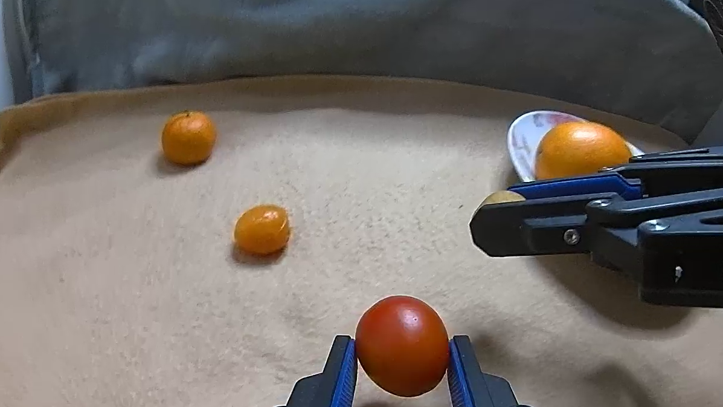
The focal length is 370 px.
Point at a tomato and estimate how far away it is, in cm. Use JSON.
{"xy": [402, 346], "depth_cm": 10.7}
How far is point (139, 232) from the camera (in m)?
0.166
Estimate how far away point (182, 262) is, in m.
0.162
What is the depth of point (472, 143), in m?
0.272
